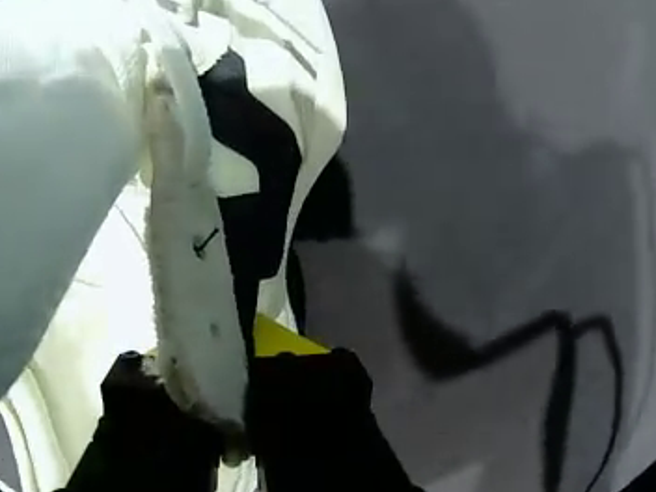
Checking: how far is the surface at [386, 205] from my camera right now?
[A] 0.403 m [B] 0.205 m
[B]
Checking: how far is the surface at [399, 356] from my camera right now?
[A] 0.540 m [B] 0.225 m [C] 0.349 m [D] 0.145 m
[B]
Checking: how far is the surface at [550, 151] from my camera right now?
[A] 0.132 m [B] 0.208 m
[B]
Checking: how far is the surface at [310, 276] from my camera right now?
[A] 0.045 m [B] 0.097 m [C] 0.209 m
[C]
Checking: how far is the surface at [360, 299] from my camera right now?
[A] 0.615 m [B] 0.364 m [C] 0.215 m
[C]
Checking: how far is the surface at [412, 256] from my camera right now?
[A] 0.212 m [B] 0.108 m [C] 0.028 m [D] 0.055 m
[A]
